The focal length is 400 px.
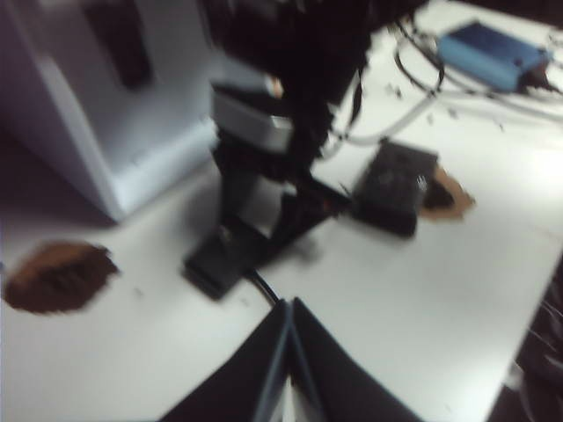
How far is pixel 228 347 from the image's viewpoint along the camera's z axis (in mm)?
342

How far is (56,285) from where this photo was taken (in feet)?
1.273

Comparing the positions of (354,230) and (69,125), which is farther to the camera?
(354,230)

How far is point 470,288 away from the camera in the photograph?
370 mm

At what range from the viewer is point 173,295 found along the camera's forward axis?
375 mm

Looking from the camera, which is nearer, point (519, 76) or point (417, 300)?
point (417, 300)

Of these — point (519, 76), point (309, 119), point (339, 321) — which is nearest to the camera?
point (309, 119)

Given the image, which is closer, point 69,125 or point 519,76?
point 69,125

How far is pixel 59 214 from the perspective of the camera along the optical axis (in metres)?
0.448

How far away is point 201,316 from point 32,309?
159 millimetres

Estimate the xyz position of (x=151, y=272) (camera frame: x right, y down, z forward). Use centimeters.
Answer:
(-13.5, 6.0, 39.2)

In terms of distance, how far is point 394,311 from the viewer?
35.7 cm

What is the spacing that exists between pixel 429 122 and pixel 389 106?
61 mm

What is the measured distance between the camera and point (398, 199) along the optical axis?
40.1cm

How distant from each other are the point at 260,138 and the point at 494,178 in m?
0.303

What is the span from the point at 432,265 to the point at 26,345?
0.376 m

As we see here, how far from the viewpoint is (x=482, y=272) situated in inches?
15.01

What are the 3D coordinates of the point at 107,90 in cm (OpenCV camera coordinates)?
(-16.9, -11.3, 37.4)

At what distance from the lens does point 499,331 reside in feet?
1.123

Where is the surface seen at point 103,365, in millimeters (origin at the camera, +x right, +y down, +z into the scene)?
(-156, 128, 336)

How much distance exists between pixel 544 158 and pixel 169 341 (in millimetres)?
469

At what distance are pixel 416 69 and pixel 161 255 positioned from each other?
480 millimetres

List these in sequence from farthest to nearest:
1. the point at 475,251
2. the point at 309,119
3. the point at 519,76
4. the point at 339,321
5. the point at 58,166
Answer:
1. the point at 519,76
2. the point at 58,166
3. the point at 475,251
4. the point at 339,321
5. the point at 309,119
